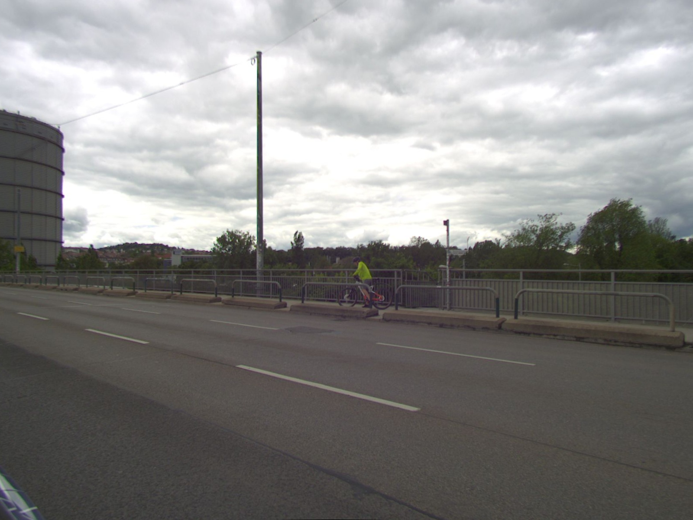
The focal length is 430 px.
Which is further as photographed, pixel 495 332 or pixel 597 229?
pixel 597 229

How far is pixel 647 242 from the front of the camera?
5376 centimetres

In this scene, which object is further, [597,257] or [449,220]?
[597,257]

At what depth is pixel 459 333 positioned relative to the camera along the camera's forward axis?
33.6ft

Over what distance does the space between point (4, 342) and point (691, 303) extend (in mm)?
14783

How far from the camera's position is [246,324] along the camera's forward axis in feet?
38.2

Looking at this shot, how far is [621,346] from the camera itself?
8.55 m

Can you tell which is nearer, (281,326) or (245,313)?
(281,326)

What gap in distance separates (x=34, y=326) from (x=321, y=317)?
756cm

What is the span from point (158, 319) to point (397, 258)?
955 inches

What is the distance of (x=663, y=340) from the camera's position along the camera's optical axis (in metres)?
8.16

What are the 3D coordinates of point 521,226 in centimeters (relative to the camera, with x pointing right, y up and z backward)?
(2123, 399, -5316)

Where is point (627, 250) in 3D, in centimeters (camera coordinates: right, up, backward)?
(3453, 112, -5412)

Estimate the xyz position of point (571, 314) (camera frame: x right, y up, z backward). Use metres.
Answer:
(6.11, -1.44, -11.89)

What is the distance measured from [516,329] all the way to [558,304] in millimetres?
3033

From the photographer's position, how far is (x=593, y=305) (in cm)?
1157

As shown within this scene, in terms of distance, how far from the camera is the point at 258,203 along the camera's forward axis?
21.2 meters

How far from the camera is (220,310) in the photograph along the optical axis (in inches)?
616

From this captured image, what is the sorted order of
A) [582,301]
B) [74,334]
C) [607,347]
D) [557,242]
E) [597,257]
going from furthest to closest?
[597,257]
[557,242]
[582,301]
[74,334]
[607,347]

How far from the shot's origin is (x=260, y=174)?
21241 mm

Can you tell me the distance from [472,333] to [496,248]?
45447 millimetres

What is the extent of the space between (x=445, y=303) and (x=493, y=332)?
13.6ft

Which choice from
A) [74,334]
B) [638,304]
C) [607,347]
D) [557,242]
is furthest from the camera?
[557,242]
